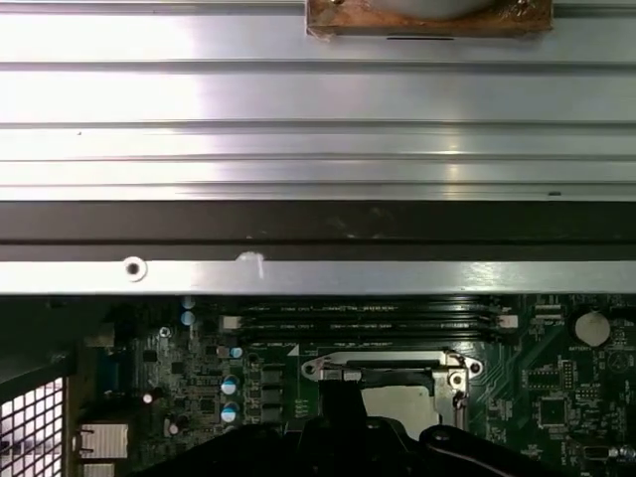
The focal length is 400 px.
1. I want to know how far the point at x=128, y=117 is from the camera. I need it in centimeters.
25.1 cm
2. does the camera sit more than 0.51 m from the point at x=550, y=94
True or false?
false
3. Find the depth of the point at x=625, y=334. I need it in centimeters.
22.7 cm
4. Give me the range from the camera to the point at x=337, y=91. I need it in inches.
10.0 in
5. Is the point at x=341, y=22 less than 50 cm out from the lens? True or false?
true
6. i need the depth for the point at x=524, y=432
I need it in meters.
0.223 m
